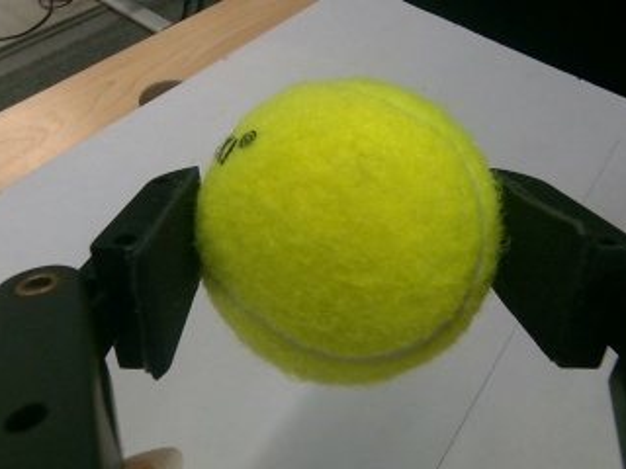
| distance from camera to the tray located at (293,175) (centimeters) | Not visible. |
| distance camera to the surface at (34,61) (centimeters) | 142.4 |
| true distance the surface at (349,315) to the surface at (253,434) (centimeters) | 13.9 |
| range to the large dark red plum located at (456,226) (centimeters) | Not in frame. |
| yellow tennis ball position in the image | (345,229) |
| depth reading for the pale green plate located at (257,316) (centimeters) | Not in view. |
